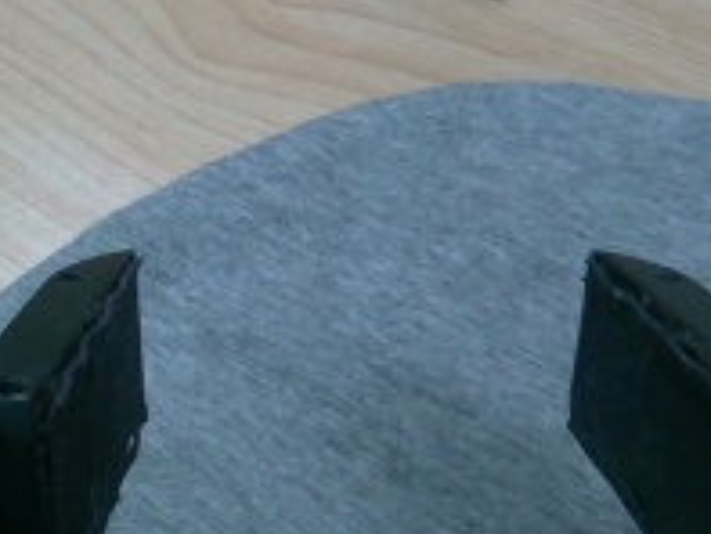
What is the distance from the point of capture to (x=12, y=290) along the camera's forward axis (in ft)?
0.492

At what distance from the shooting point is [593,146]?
16.4cm

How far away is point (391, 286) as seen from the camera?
0.497ft

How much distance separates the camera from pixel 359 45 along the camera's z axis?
0.614ft

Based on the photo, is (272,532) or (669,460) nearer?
(669,460)

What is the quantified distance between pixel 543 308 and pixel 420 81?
6.3cm

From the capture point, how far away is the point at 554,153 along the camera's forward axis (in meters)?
0.164

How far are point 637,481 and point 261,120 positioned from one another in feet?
0.383

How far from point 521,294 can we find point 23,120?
119 mm

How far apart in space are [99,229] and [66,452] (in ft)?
0.289

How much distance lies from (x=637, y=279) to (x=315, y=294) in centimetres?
7.0

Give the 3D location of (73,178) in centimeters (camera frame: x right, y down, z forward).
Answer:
(-6.3, -2.0, 17.0)

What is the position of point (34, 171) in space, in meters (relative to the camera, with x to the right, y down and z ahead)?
(-0.072, -0.021, 0.171)

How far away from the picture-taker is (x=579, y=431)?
0.112 meters

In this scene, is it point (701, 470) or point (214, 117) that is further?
point (214, 117)

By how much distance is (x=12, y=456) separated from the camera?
65 millimetres

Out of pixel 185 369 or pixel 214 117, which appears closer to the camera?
pixel 185 369

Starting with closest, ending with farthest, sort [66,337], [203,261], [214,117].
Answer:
[66,337] < [203,261] < [214,117]

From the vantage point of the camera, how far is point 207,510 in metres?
0.130

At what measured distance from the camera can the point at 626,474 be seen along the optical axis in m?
0.091

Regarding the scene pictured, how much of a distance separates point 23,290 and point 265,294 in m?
0.048

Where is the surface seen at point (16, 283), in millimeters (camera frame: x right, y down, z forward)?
(-68, 3, 151)

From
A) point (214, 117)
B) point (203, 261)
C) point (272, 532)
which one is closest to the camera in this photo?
point (272, 532)
